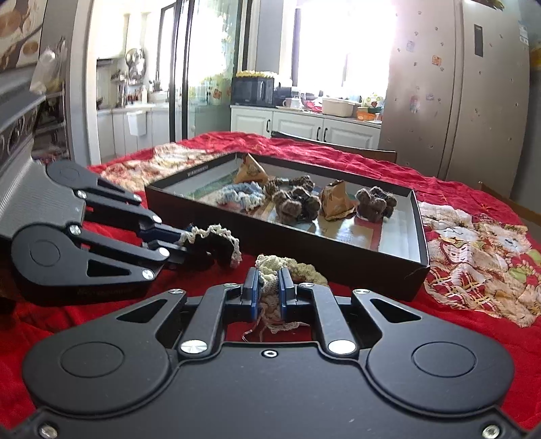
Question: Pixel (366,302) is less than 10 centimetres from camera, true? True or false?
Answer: true

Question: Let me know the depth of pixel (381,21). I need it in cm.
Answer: I'd estimate 158.8 centimetres.

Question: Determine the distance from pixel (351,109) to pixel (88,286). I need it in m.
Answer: Around 2.053 metres, point to point.

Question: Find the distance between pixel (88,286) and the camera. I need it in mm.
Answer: Maybe 99 millimetres.

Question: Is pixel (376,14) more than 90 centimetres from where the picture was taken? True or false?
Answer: true

